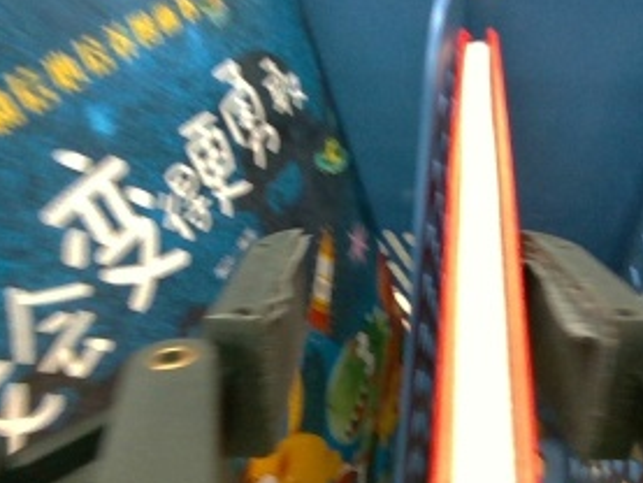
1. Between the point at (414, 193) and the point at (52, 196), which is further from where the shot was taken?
The point at (414, 193) is the more distant one.
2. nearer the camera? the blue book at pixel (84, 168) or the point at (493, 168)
The point at (493, 168) is nearer the lens.
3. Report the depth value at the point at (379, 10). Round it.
The depth is 0.19 metres.
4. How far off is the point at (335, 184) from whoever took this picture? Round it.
Roughly 0.22 metres.
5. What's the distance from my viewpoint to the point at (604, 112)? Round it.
That's 0.19 metres.
